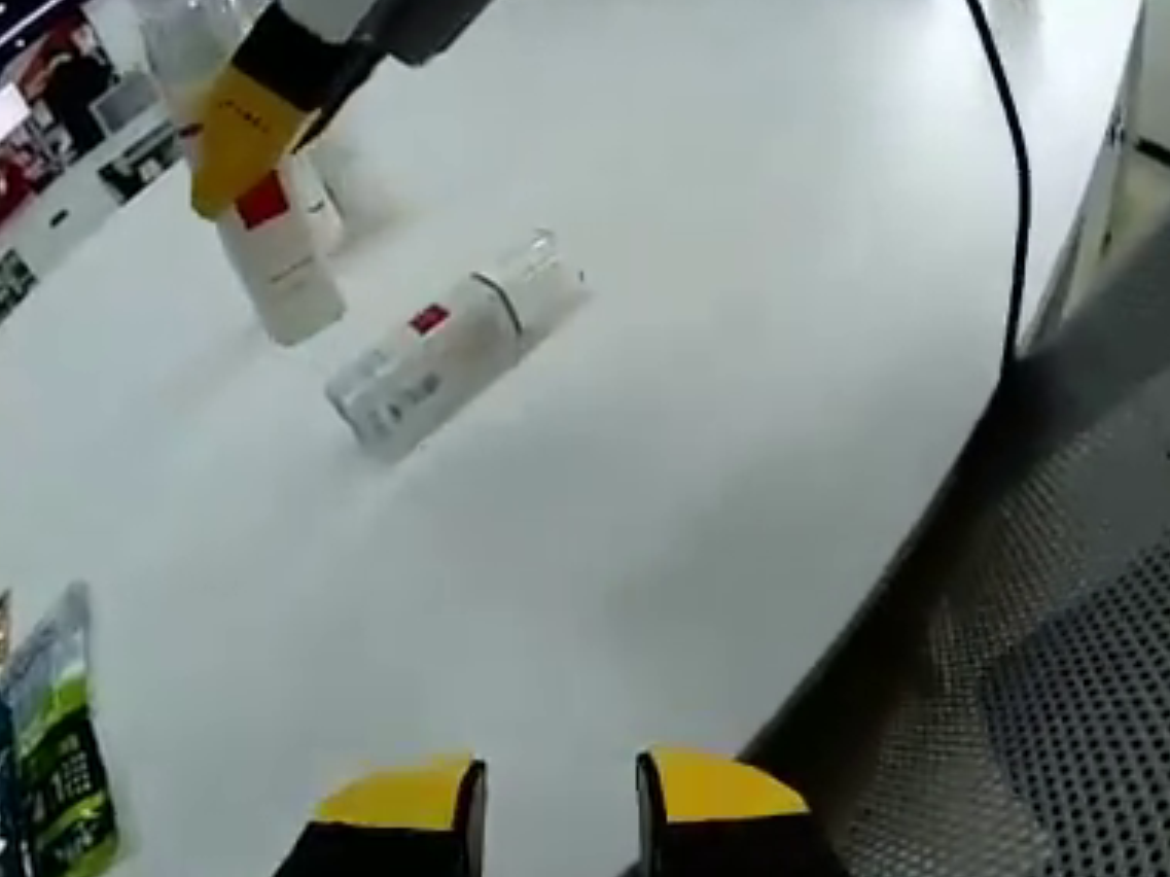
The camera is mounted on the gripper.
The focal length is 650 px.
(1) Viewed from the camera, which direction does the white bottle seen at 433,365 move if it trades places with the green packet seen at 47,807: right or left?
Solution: left
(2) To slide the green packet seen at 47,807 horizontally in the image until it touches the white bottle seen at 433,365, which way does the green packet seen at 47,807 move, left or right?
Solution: right
